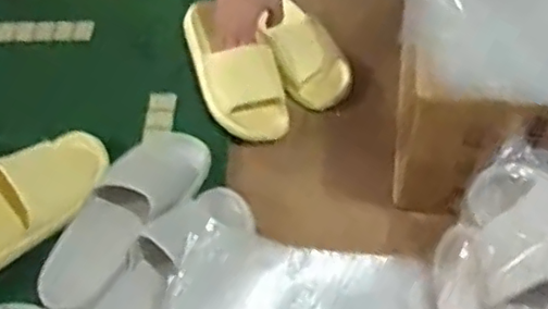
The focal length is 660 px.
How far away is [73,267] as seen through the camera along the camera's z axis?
2.565 feet

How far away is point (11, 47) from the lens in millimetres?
1039

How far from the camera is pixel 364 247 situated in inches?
33.23

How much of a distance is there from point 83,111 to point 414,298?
59.3 centimetres

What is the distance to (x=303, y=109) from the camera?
3.014ft

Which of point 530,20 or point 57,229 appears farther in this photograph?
point 57,229

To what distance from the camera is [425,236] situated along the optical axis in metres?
0.827

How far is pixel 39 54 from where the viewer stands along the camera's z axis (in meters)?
1.047

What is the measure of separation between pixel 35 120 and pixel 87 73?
0.106 metres

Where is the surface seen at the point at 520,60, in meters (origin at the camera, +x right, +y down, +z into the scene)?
(0.280, -0.107, 0.737)

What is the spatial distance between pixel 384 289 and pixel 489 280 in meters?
0.172

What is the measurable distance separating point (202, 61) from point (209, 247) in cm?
28.9

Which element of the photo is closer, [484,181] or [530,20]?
[484,181]

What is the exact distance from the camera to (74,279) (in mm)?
776

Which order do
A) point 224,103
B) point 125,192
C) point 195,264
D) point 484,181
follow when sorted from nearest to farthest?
point 484,181 → point 195,264 → point 125,192 → point 224,103

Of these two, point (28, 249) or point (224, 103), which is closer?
point (28, 249)

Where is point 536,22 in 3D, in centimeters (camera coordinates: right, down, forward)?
(29.6, -14.9, 73.0)

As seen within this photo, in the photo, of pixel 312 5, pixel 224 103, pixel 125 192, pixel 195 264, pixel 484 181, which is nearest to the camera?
pixel 484 181

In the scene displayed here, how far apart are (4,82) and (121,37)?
0.613 ft

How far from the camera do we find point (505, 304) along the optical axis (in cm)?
60.2

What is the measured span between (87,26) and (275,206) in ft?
1.376

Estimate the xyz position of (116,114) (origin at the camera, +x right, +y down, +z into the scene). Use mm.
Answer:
(-244, -61, 1058)

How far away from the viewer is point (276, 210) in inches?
34.39
